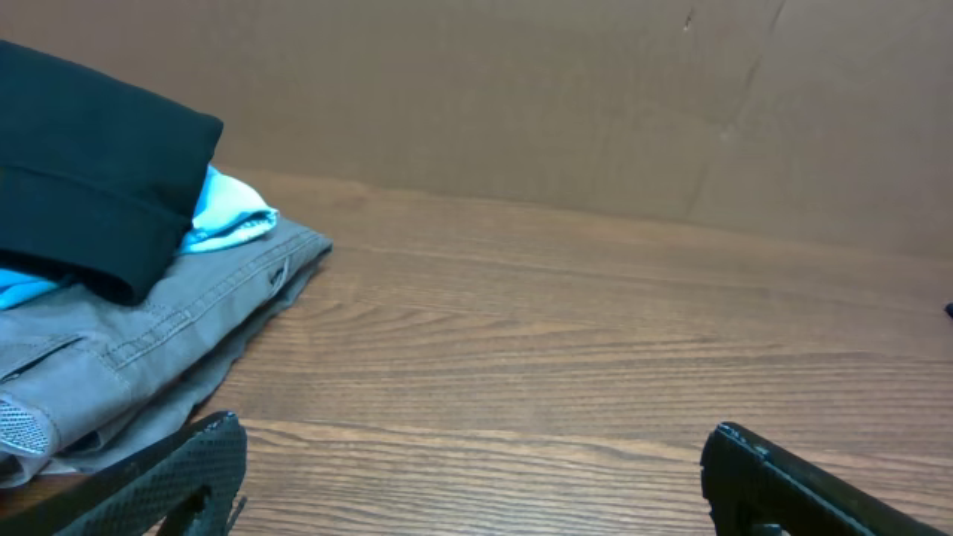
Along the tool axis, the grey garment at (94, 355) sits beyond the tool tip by 10.4cm.
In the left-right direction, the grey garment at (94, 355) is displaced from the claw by 17.1cm left.
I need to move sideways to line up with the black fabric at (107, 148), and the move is 21.9cm left.
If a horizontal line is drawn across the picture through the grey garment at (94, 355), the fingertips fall below it.
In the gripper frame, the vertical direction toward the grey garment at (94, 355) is down.
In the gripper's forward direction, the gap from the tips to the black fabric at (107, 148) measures 21.4cm.
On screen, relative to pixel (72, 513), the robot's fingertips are higher.
